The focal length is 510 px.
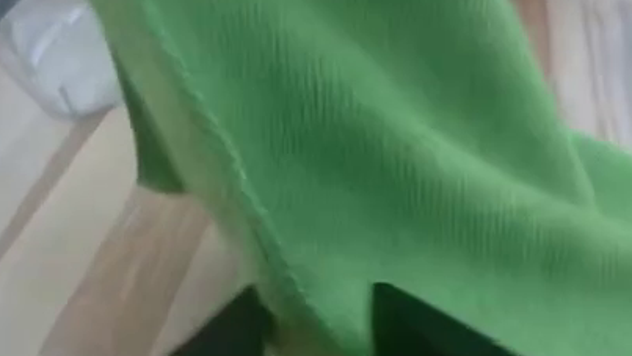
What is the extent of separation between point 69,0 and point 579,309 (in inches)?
15.67

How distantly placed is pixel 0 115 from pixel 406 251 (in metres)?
0.28

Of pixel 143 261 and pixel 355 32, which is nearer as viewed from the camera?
pixel 355 32

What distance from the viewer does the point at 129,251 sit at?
0.758 ft

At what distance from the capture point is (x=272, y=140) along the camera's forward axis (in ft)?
0.39

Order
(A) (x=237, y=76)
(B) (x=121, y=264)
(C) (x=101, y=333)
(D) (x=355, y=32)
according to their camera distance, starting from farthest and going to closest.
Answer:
(B) (x=121, y=264)
(C) (x=101, y=333)
(D) (x=355, y=32)
(A) (x=237, y=76)

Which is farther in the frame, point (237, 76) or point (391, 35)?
point (391, 35)

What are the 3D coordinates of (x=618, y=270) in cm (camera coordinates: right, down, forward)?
(9.7, 3.0, 17.1)

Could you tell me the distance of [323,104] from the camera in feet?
0.40

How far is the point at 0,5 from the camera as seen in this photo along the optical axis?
0.38 meters

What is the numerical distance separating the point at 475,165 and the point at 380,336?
0.235ft

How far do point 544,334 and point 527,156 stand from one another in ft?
0.18

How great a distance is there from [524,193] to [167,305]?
0.15 metres

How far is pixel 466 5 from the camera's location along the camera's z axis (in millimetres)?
142

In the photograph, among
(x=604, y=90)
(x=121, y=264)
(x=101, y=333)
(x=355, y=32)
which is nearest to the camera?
(x=355, y=32)

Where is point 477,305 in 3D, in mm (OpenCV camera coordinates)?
(46, 36, 146)

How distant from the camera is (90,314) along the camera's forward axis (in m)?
0.21

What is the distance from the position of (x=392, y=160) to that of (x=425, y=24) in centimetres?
4.0

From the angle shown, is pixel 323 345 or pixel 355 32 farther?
pixel 355 32

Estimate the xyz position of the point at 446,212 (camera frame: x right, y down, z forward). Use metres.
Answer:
(0.034, 0.009, 0.139)

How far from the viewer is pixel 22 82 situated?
1.051ft

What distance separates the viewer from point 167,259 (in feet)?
0.75

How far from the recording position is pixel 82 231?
23.9 cm
